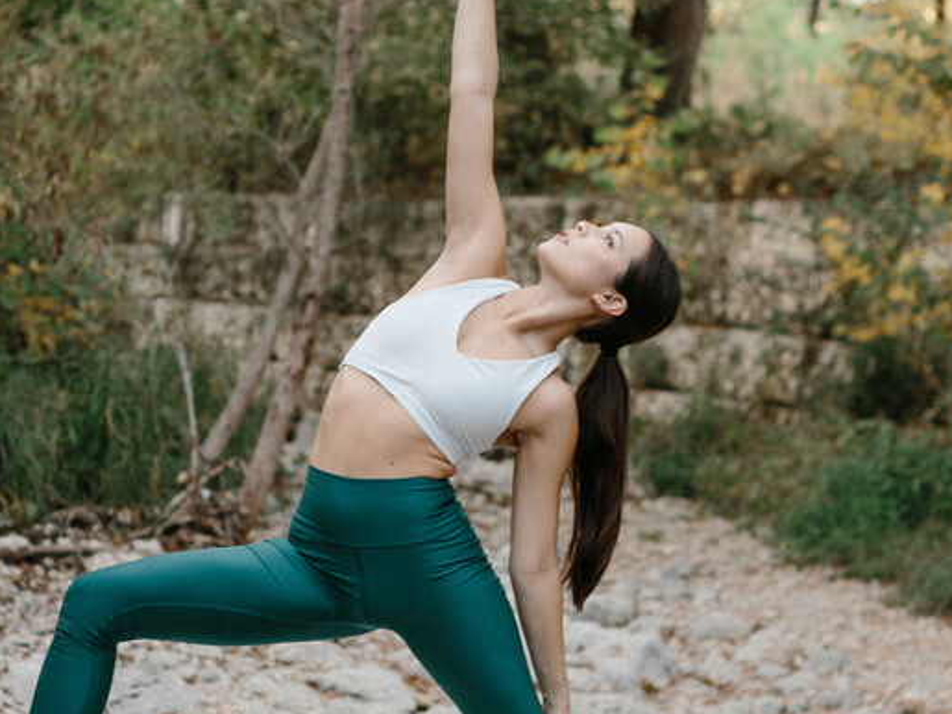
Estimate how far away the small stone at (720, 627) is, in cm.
624.2
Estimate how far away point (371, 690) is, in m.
5.367
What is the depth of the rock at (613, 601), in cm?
635.5
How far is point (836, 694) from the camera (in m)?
5.461
